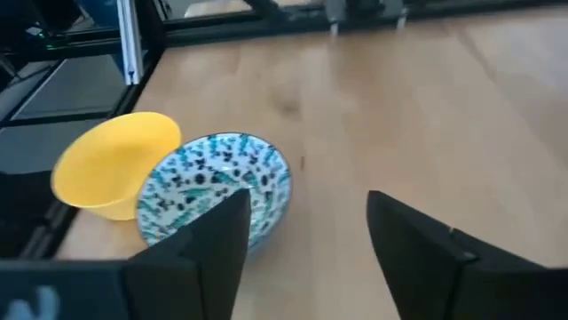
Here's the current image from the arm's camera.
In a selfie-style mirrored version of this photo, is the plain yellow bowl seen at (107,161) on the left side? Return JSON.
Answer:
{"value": "no"}
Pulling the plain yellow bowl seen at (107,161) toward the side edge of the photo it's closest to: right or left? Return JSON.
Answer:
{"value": "left"}
